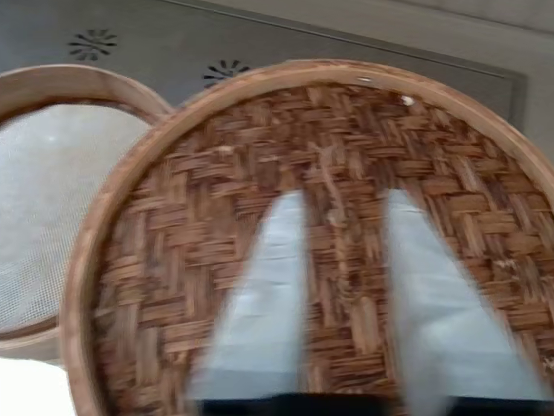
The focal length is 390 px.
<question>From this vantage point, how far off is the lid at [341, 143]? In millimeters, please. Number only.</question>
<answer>236</answer>
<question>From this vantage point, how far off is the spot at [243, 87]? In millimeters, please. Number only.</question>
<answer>260</answer>
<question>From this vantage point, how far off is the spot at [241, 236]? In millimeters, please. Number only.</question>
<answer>210</answer>
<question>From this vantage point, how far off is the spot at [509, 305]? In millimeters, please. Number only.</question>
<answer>184</answer>
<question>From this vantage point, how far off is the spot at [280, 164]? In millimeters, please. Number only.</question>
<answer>232</answer>
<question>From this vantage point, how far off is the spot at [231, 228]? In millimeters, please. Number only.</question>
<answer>213</answer>
